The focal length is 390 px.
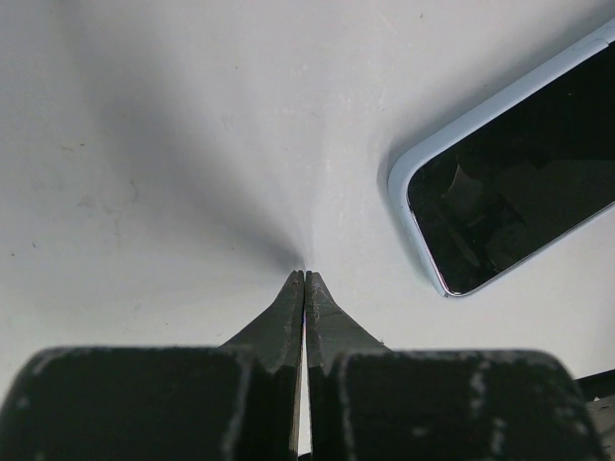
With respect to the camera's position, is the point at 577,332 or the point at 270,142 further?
the point at 577,332

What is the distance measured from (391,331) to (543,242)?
3.05 inches

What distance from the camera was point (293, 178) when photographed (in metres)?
0.138

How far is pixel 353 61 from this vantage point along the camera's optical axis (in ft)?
0.414

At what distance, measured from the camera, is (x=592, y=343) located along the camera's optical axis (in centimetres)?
23.6

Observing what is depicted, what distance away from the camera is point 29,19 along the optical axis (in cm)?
10.2

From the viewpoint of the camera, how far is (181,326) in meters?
0.153

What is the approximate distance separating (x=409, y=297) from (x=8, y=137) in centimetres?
15.8

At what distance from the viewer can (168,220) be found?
13.4 cm

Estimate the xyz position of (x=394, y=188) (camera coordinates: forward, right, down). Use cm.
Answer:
(14.4, 3.2, -1.6)

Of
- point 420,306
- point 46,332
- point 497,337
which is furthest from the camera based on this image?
point 497,337

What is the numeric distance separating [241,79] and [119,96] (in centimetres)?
3.6

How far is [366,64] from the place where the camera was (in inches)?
5.03

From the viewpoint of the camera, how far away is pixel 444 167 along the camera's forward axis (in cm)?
13.9

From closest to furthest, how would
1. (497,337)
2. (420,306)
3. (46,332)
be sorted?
(46,332) < (420,306) < (497,337)

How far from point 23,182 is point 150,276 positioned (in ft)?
0.158

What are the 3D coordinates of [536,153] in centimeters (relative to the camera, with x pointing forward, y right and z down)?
(14.7, 8.7, -2.9)

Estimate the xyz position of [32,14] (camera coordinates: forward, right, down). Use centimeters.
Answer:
(10.2, -7.1, -5.6)

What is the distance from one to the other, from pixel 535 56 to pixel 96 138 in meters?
0.153

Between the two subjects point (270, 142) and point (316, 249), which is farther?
point (316, 249)

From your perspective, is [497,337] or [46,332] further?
[497,337]

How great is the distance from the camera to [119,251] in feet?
0.439

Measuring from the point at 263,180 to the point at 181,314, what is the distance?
62 mm
